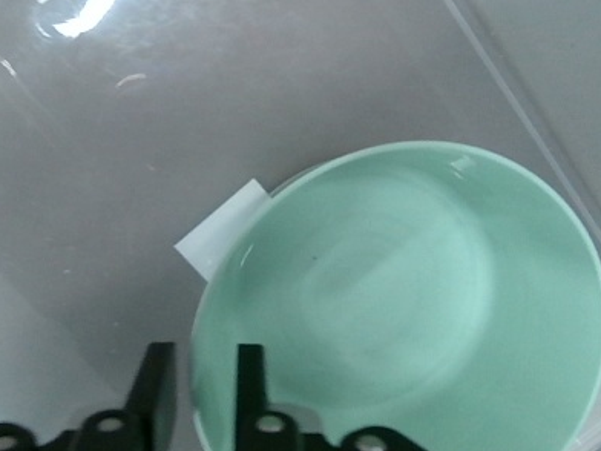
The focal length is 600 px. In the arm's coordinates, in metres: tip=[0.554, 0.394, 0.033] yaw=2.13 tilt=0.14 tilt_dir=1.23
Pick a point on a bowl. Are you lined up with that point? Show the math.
Bowl: at (416, 284)
Spot straight below the gripper: (205, 378)
Offset right in the picture ≈ 0.074 m
Offset up in the picture ≈ 0.008 m
Picture right, in the arm's axes = (cos(yaw), sin(yaw)) = (cos(2.13), sin(2.13)) = (-0.531, 0.848)
Picture up, in the arm's axes = (-sin(yaw), cos(yaw)) = (-0.848, -0.531)
Move = offset right * picture right + offset up * picture up = 0.074 * (-0.531, 0.848) + 0.008 * (-0.848, -0.531) = (-0.046, 0.059) m
Target = tip + move = (0.554, 0.394) + (-0.046, 0.059) = (0.508, 0.453) m
Length of the move = sqrt((-0.046)^2 + 0.059^2) = 0.075 m
Lined up (within 0.02 m)? 0.075 >= 0.02, so no
